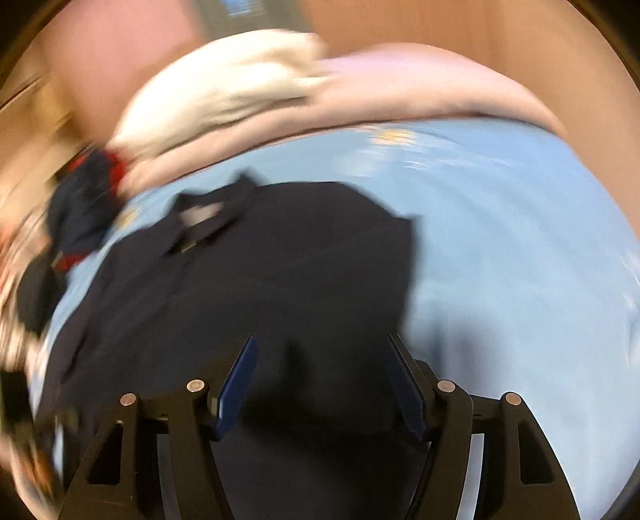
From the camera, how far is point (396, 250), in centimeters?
20.3 cm

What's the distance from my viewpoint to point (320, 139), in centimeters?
38.7 cm

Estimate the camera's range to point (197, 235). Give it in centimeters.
29.7 cm

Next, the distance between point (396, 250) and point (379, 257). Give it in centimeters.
1.7 cm

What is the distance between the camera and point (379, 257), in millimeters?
201 mm

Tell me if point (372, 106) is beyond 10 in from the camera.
yes

